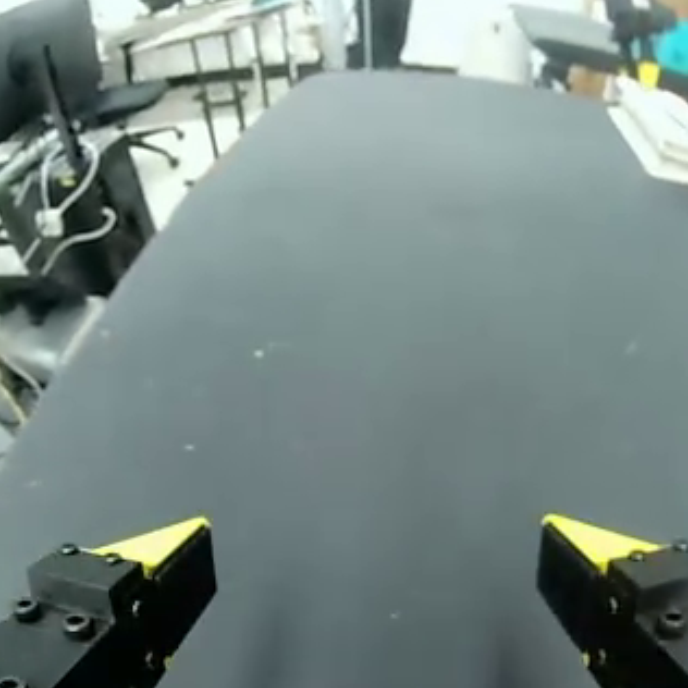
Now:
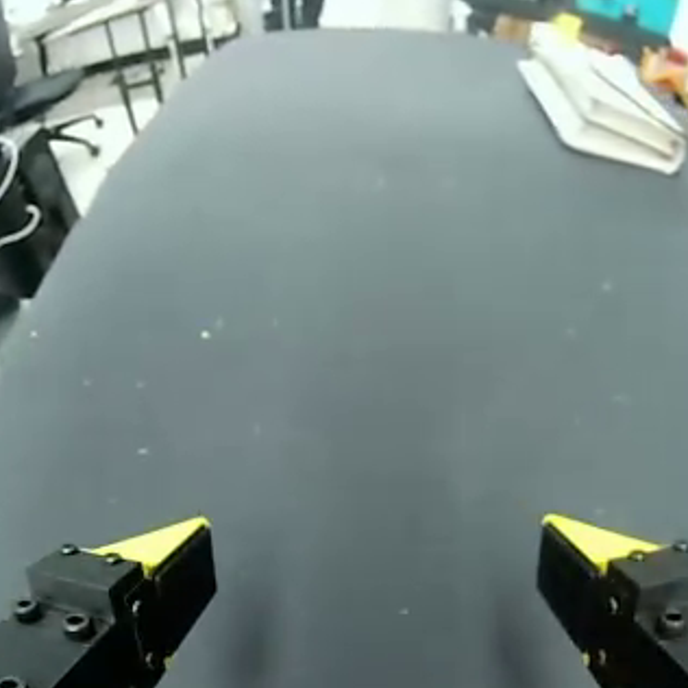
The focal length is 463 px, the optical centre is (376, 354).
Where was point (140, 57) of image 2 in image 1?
[224, 75]
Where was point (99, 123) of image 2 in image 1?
[179, 135]
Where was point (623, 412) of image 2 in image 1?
[637, 465]
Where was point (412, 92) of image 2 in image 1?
[479, 143]
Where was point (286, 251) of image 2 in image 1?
[345, 286]
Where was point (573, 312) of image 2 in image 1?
[603, 367]
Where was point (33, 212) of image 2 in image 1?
[109, 215]
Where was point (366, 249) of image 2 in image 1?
[418, 292]
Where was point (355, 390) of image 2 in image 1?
[391, 419]
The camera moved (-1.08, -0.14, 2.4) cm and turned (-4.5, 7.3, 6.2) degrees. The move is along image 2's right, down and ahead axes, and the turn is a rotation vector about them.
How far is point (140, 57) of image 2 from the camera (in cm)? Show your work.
In image 1: (224, 75)
Lens distortion: too large to triangulate
Depth ≈ 257.5 cm
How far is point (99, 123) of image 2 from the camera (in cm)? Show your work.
In image 1: (179, 135)
Lens distortion: too large to triangulate
Depth ≈ 200.6 cm
